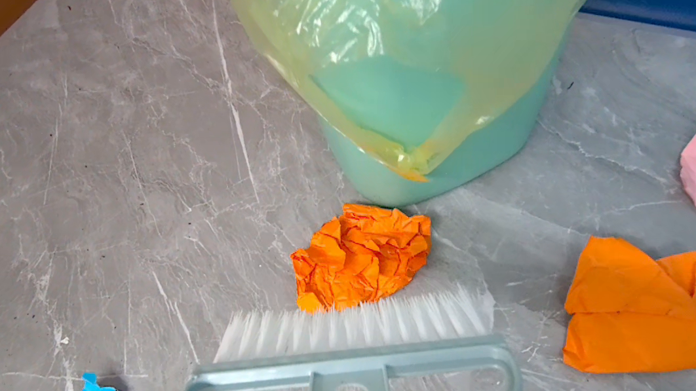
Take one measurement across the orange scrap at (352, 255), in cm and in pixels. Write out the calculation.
Actual span: about 11.6 cm
Opposite edges: (293, 263), (430, 246)
Span in the image = sqrt((430 - 293)^2 + (263 - 246)^2) = 138 px
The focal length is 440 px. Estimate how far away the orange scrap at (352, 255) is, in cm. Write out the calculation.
Distance from the camera = focal length * actual span / span in the image = 440 * 11.6 / 138 = 37.0 cm
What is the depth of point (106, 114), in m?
0.520
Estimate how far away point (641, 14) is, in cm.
48.7
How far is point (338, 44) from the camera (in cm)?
16.3
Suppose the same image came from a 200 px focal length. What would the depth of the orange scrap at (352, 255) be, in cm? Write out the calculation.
Distance from the camera = focal length * actual span / span in the image = 200 * 11.6 / 138 = 16.8 cm
